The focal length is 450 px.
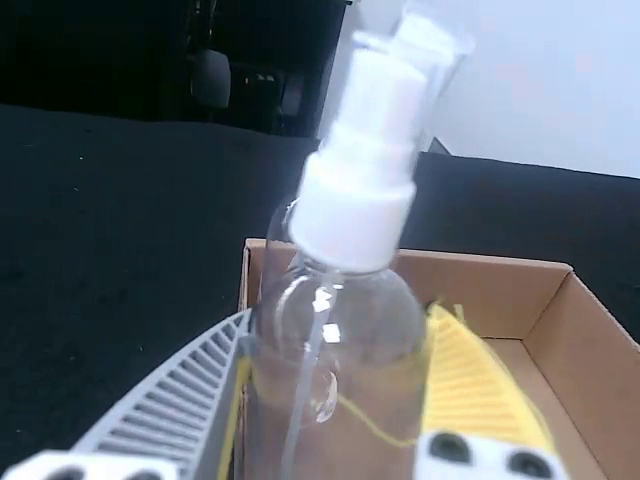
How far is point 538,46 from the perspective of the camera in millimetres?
964

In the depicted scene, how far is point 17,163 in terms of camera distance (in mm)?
296

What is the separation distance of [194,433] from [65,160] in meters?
0.28

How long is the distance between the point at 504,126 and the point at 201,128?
2.909 ft

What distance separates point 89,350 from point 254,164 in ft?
0.65

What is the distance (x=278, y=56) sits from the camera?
149.1 cm

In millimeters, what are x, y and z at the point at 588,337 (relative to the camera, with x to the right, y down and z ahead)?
(124, 46, 202)

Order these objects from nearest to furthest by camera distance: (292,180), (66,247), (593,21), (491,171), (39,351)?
(39,351), (66,247), (292,180), (491,171), (593,21)

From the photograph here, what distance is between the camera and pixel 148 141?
34.9cm

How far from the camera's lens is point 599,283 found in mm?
321

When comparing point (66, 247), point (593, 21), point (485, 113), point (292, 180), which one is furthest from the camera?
point (485, 113)

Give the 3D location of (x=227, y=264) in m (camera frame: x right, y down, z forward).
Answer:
(-0.045, 0.017, 0.254)

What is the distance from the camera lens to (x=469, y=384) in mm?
94

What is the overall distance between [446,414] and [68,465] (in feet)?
0.22

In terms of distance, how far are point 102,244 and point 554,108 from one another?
93.5 centimetres

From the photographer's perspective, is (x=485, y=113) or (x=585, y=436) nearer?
(x=585, y=436)

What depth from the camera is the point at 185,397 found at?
90 mm

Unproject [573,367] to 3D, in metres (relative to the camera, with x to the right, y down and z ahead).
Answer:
(0.121, 0.061, 0.209)

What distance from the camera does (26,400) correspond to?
0.17 metres

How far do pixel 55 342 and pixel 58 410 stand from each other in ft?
0.11

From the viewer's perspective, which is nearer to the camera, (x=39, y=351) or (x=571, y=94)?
(x=39, y=351)

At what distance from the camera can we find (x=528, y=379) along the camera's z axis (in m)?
0.22

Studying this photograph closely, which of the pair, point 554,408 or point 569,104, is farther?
point 569,104
